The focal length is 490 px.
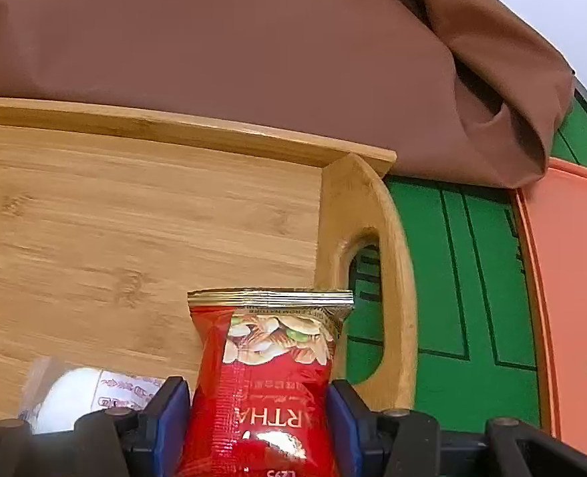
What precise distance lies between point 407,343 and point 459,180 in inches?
7.16

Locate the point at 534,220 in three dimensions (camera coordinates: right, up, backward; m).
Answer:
(0.166, 0.014, -0.315)

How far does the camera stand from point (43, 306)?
198mm

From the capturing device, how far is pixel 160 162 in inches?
11.22

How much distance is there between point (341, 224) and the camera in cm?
25.2

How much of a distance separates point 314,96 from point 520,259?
170 millimetres

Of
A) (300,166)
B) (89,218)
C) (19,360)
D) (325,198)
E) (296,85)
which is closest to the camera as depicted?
(19,360)

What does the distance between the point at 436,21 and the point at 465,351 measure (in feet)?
1.043

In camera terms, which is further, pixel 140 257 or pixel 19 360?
pixel 140 257

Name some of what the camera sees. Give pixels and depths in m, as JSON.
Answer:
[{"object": "bunched brown cloth", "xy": [197, 29], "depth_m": 0.337}, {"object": "red nut packet", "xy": [264, 390], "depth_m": 0.132}, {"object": "bamboo tray", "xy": [77, 190], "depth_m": 0.256}, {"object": "white wrapped snack", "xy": [77, 394], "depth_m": 0.153}]

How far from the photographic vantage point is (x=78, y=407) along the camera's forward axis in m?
0.148

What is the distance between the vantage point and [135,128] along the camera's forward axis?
0.967 ft

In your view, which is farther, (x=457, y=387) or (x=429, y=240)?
(x=429, y=240)

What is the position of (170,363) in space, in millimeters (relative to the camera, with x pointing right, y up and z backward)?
(-49, -50, -190)

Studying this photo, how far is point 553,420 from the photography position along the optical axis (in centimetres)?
20.3

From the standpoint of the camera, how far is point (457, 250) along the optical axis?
0.287m

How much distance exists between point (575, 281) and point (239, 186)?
21.6cm

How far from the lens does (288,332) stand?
0.486 feet
